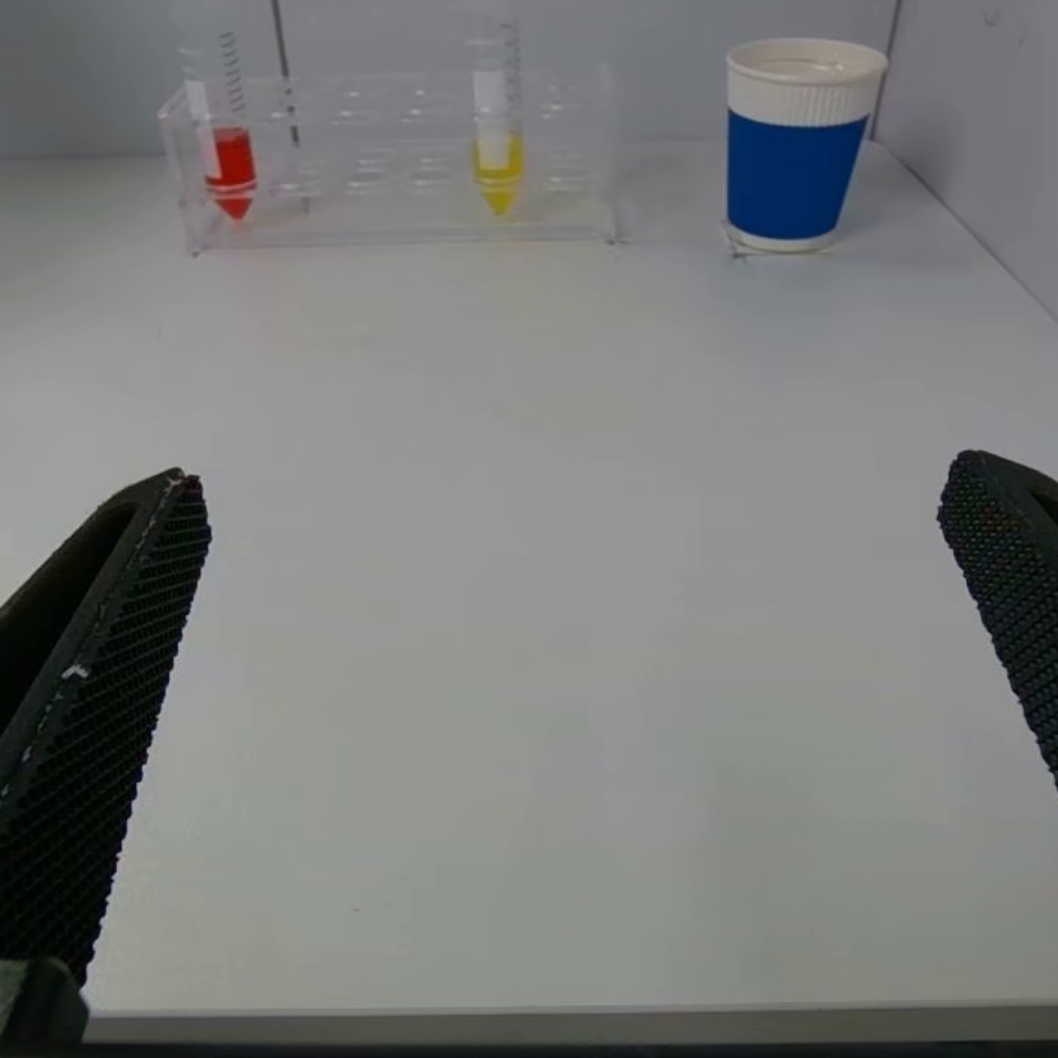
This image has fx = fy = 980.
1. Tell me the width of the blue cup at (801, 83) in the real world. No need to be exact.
6 cm.
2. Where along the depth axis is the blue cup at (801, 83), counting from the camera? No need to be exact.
45 cm.
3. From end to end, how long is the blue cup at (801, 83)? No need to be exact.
11 cm.
